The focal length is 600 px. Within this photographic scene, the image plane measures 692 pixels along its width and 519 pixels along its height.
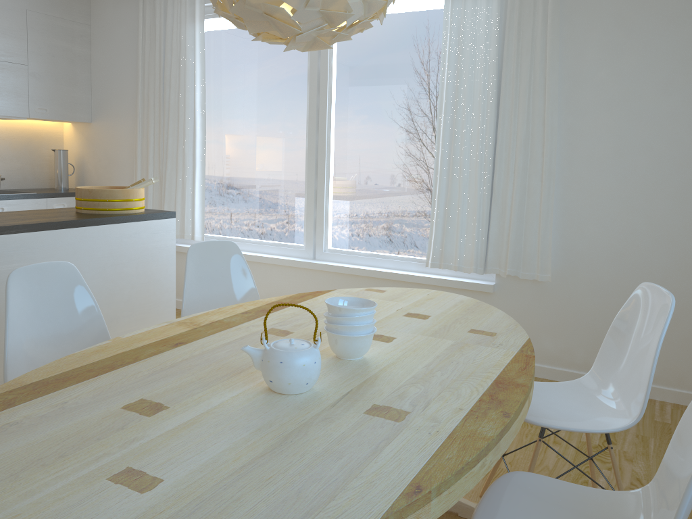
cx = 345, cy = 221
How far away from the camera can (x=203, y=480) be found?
1.04 meters

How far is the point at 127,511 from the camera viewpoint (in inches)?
37.2

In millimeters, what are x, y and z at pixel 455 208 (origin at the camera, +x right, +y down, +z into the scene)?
(680, -83, 3729)

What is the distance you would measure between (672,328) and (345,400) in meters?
2.62

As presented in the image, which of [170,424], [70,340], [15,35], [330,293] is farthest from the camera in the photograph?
[15,35]

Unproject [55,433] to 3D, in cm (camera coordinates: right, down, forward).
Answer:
(-58, 42, 120)

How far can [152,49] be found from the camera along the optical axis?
16.0 ft

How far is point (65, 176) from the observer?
17.5 ft

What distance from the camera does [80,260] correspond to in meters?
3.03

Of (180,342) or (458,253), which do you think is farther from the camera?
(458,253)

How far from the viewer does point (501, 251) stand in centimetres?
362

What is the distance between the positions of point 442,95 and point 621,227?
1.33 meters

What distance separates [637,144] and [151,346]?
2798 millimetres

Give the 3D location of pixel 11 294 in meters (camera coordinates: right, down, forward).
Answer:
(-1.10, 0.24, 1.96)

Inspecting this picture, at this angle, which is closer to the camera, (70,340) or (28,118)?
(70,340)

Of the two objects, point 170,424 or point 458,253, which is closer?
point 170,424

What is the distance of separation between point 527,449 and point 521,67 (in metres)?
2.10

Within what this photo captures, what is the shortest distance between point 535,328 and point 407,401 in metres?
2.47

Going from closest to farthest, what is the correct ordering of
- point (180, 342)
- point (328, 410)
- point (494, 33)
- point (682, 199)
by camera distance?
1. point (328, 410)
2. point (180, 342)
3. point (682, 199)
4. point (494, 33)

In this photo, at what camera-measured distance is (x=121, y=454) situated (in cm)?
112

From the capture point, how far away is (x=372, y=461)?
1.12 metres

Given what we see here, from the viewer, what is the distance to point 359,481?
1.05 metres

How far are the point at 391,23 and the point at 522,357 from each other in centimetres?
288
